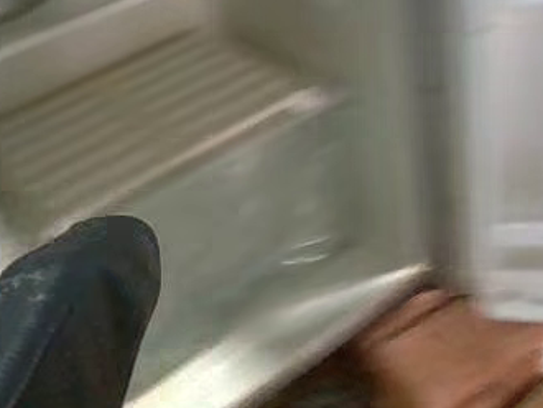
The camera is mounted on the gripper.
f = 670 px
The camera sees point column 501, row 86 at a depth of 0.523 m.
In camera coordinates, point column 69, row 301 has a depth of 0.071 m.
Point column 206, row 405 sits 0.718 m from the camera.
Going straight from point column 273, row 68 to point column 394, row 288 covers 0.296 m.
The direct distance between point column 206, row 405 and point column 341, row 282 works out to 0.220 m.
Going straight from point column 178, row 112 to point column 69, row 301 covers 0.661 m.
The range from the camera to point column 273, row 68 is 0.765 m.
